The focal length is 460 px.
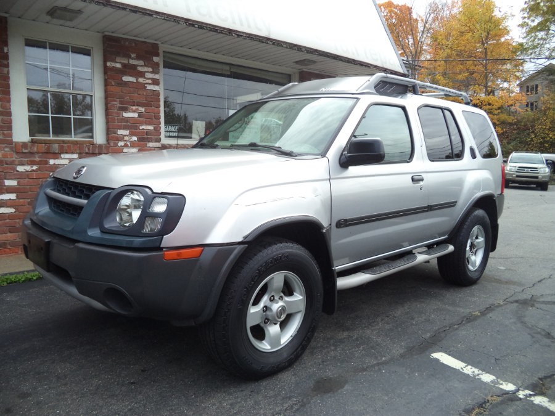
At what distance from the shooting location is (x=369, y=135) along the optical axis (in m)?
3.61

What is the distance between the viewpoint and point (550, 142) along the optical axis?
2884cm

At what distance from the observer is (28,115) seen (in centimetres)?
605

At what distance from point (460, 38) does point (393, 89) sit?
27.6 metres

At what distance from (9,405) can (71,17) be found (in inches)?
192

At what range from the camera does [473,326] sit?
3.79m

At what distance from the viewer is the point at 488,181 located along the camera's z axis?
4914mm

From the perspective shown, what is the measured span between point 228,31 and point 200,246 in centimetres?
479

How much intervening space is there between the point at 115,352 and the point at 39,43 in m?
4.75

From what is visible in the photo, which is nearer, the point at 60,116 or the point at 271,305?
the point at 271,305

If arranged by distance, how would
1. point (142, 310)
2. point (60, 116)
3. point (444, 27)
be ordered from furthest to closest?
point (444, 27) → point (60, 116) → point (142, 310)

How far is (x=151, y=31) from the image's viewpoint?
643cm

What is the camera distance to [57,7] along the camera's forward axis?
17.9 ft

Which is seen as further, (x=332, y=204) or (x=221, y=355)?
(x=332, y=204)

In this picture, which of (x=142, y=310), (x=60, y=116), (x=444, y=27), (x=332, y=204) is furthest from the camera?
(x=444, y=27)

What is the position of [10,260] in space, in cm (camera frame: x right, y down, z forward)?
(-322, 63, 555)

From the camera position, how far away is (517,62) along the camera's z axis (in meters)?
27.6

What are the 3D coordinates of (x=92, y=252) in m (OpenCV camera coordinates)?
(-0.99, 0.24, 2.45)

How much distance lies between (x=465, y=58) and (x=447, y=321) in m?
28.3

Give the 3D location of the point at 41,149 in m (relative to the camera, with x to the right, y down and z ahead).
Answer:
(-3.05, -0.76, 5.94)

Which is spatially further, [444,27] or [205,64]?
[444,27]

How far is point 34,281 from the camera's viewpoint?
15.9 ft

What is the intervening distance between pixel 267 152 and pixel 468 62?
2896cm
